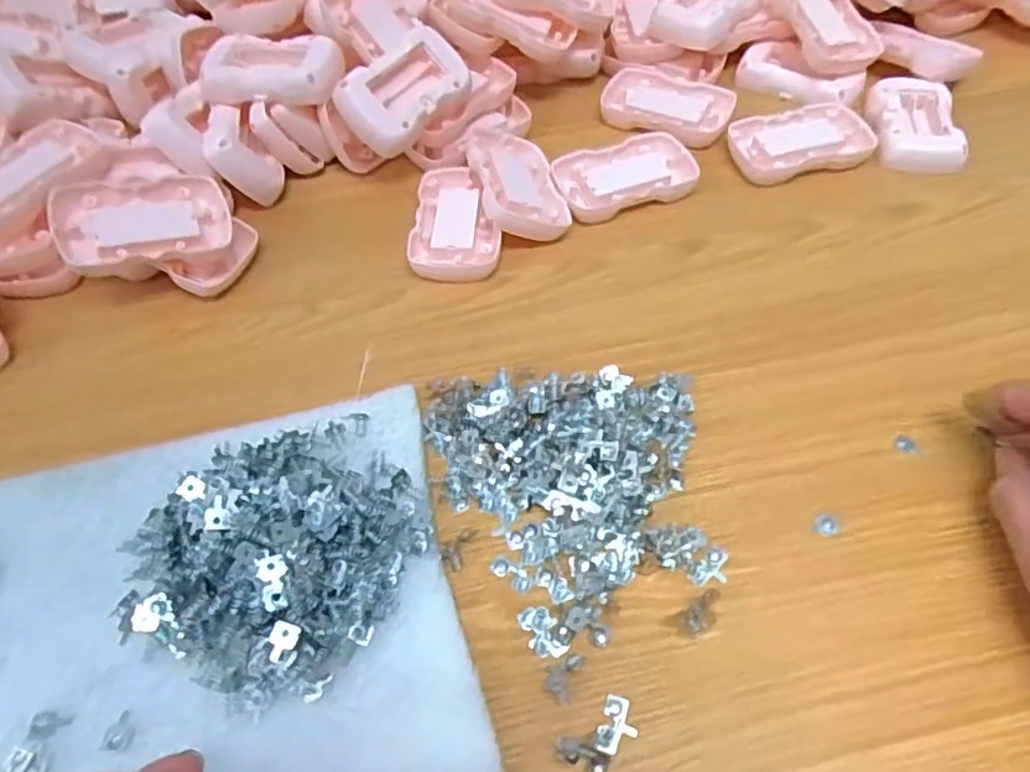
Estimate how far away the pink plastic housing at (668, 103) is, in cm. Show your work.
Edges: (603, 89), (727, 123)
Actual span ~ 9.2 cm
Span in the image = sqrt((727 - 603)**2 + (123 - 89)**2) = 129 px
Focal length ~ 720 px
Depth = focal length * actual span / span in the image = 720 * 9.2 / 129 = 51.3 cm
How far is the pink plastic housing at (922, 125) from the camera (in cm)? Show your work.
Edges: (870, 87), (964, 165)
Actual span ~ 8.2 cm
Span in the image = sqrt((964 - 870)**2 + (165 - 87)**2) = 122 px
Depth = focal length * actual span / span in the image = 720 * 8.2 / 122 = 48.4 cm
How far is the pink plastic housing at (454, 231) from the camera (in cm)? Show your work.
Edges: (454, 167), (454, 282)
Actual span ~ 7.3 cm
Span in the image = 282 - 167 = 115 px
Depth = focal length * actual span / span in the image = 720 * 7.3 / 115 = 45.7 cm
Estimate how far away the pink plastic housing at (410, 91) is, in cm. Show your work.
Edges: (351, 131), (457, 52)
Actual span ~ 8.4 cm
Span in the image = sqrt((457 - 351)**2 + (131 - 52)**2) = 132 px
Depth = focal length * actual span / span in the image = 720 * 8.4 / 132 = 45.8 cm
